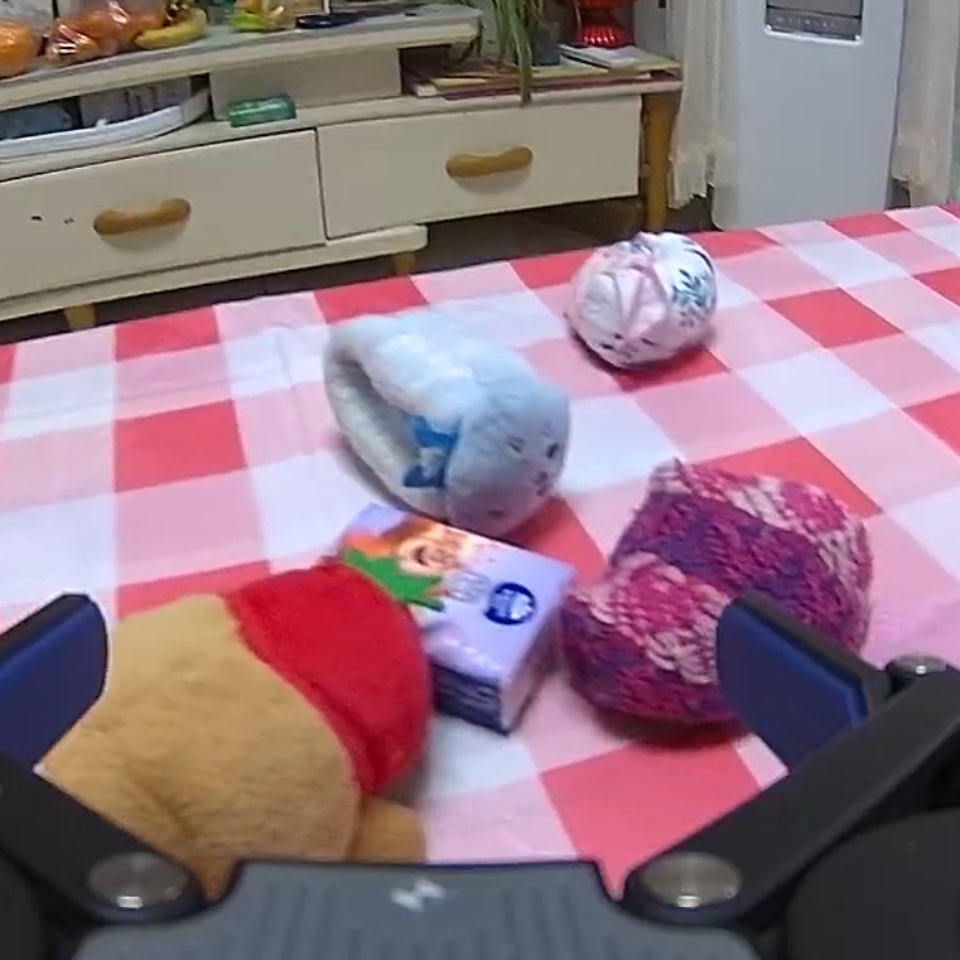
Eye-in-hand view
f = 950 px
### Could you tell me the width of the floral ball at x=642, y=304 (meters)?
~0.067 m

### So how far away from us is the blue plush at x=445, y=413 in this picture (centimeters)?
~28.8 cm

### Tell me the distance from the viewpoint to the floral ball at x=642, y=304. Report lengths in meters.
~0.374 m

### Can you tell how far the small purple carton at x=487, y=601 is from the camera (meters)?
~0.244 m

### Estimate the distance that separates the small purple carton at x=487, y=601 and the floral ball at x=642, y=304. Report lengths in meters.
~0.174 m

